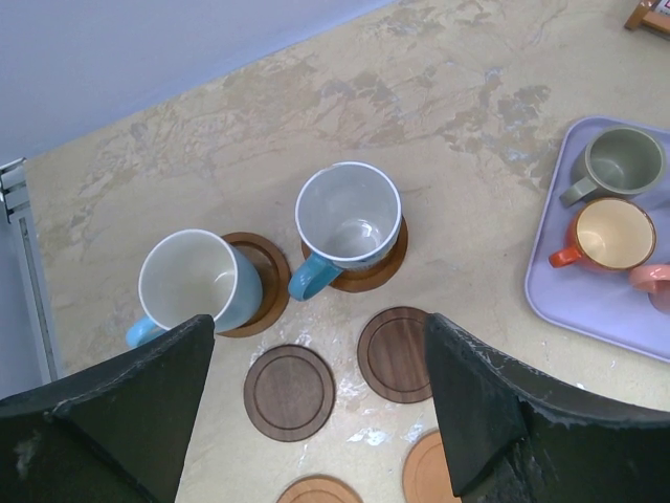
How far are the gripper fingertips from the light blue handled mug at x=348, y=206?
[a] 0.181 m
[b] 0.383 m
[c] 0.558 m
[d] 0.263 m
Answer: d
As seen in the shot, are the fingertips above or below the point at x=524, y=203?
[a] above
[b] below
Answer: b
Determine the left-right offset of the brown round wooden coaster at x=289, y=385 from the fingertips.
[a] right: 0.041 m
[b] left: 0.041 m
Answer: b
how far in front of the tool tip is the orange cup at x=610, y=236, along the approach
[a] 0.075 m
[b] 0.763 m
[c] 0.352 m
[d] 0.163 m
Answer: d
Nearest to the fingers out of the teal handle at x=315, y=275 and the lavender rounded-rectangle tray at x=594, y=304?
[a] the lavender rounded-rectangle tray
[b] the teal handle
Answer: b
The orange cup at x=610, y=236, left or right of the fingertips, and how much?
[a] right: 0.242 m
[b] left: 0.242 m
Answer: a
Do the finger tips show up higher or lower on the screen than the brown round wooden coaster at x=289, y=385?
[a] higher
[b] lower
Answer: a
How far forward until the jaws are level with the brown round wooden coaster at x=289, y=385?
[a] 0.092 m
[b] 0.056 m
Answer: a
